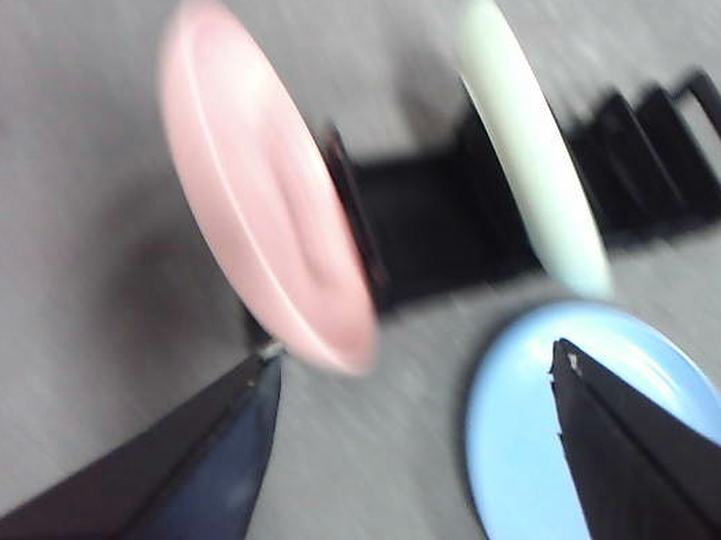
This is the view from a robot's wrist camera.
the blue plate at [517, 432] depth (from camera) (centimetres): 41.2
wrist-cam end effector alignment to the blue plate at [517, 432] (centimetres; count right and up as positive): +6.4, -20.9
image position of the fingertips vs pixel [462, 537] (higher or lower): higher
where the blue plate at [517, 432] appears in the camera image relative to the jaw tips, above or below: below
